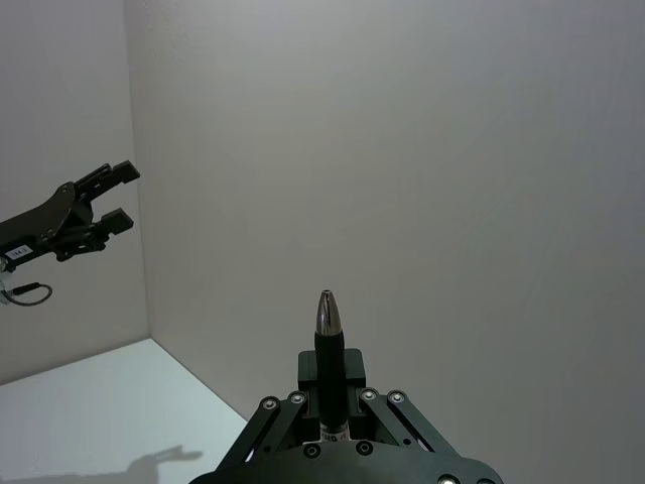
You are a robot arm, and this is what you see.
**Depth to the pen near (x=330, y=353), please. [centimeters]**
Roughly 13.8 cm.

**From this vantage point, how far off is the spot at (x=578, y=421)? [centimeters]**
Roughly 30.3 cm.

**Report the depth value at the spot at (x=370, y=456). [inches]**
Roughly 3.6 in.

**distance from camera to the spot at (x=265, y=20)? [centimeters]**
Roughly 46.8 cm.

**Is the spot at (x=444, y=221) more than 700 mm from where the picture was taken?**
No.

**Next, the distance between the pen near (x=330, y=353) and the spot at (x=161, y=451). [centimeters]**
Roughly 60.4 cm.

